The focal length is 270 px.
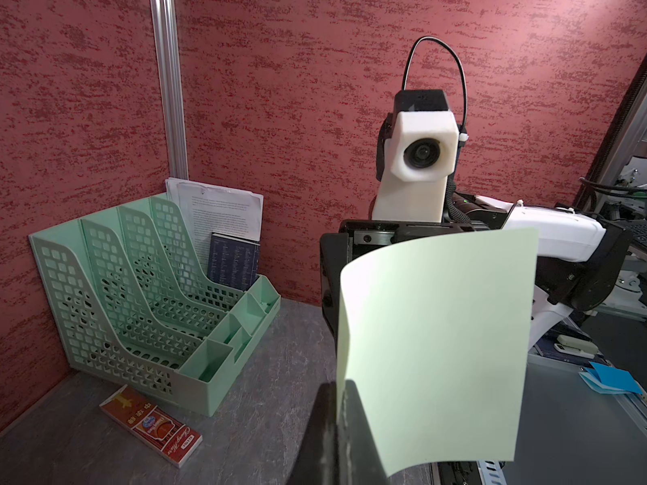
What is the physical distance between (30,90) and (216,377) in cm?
51.8

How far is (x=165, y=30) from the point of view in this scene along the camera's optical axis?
0.629 meters

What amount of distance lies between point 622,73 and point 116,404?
3.748 ft

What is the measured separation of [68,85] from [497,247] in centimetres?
67.8

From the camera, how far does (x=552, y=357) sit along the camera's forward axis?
73.3 centimetres

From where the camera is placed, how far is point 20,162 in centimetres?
44.3

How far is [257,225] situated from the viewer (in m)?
0.741

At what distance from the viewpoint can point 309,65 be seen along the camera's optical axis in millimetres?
621

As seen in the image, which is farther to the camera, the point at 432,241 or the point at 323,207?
the point at 323,207

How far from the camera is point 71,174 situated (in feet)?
1.705

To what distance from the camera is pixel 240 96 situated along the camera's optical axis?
26.69 inches

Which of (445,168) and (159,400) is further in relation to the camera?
(159,400)

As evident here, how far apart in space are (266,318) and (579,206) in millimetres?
798

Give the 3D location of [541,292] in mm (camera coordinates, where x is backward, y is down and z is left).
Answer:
(-403, 71, -337)

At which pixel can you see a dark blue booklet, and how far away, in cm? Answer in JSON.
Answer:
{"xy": [232, 261], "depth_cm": 74.0}

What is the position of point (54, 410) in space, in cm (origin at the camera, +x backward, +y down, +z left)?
(-50.8, 27.9, 47.3)

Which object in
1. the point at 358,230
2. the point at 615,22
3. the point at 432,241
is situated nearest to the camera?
the point at 432,241

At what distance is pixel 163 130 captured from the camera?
2.316ft
